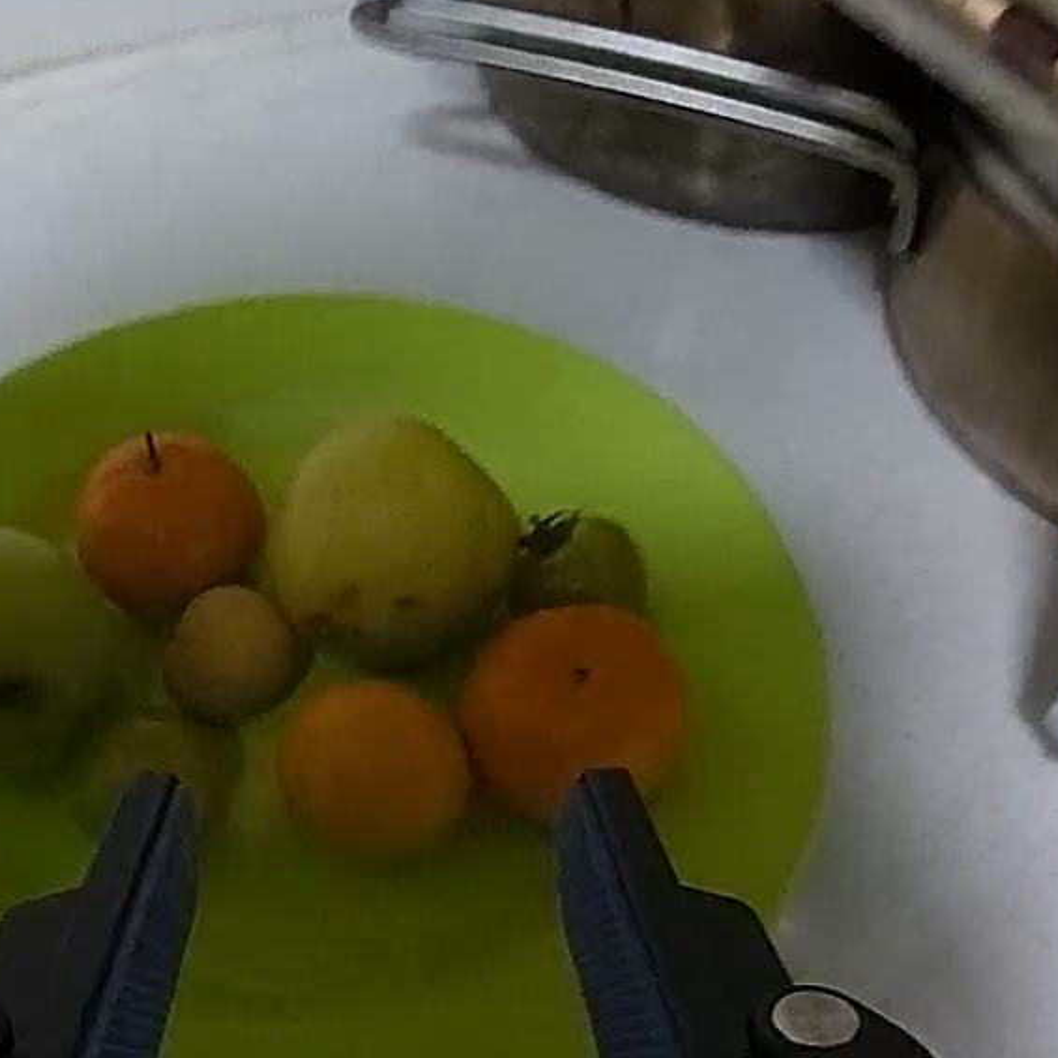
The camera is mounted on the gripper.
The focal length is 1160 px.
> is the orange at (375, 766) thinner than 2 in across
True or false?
True.
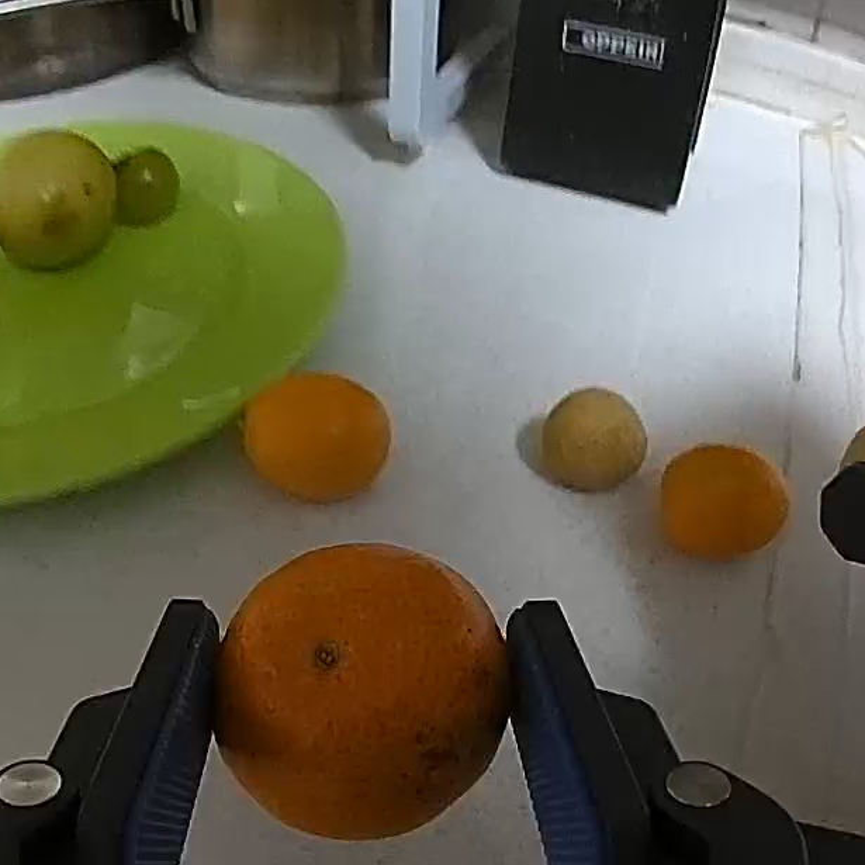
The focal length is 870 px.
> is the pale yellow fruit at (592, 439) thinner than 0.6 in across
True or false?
False.
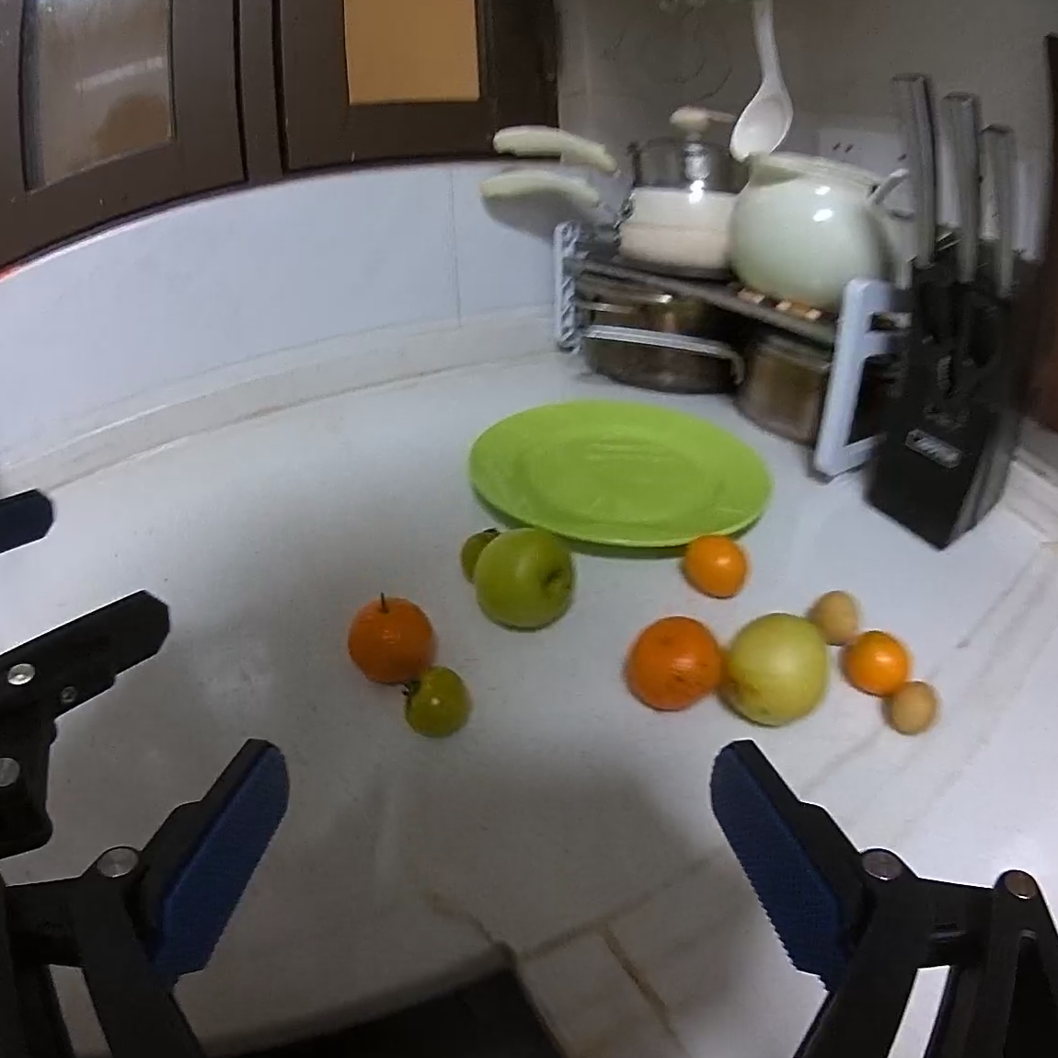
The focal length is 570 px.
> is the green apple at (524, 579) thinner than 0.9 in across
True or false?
False.
